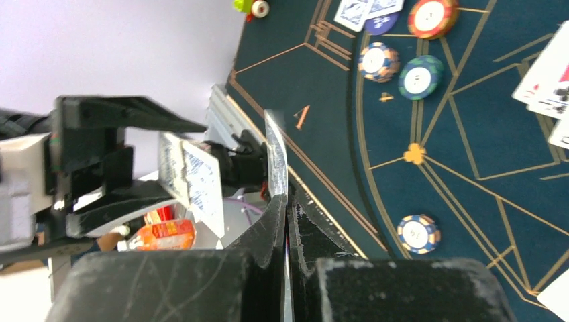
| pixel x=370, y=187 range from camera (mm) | 374 |
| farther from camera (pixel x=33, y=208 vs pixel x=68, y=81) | pixel x=68, y=81 |
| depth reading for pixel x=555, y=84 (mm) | 226 |
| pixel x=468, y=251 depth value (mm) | 284 |
